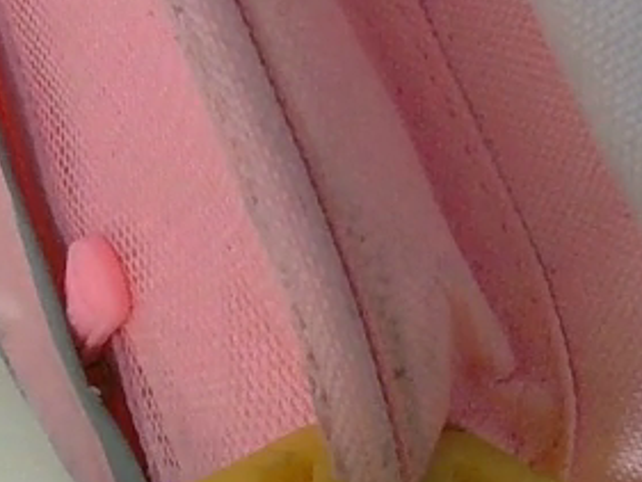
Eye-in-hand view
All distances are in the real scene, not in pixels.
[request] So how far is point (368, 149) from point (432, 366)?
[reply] 22 mm
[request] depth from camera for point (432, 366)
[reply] 82 mm
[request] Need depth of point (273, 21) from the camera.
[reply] 84 mm
